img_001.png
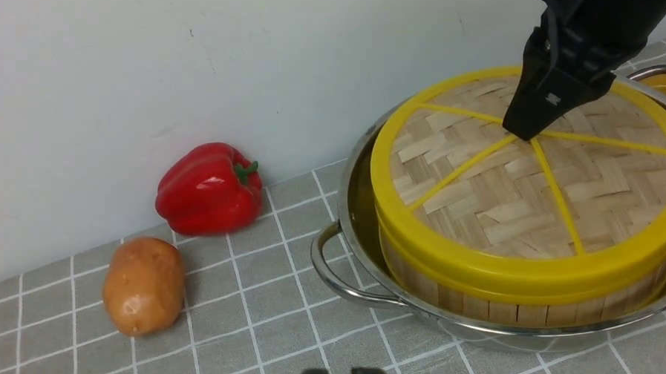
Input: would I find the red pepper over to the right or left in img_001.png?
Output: left
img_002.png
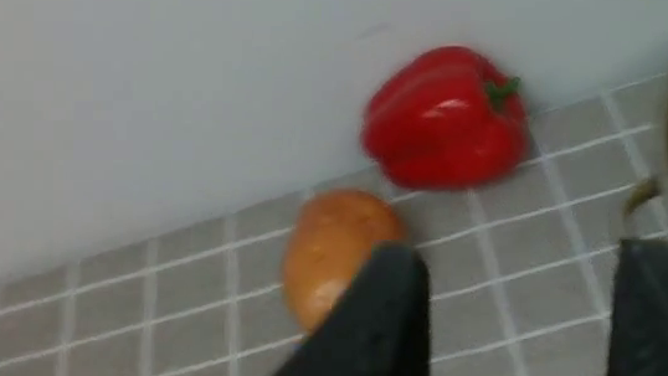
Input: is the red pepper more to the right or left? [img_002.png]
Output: right
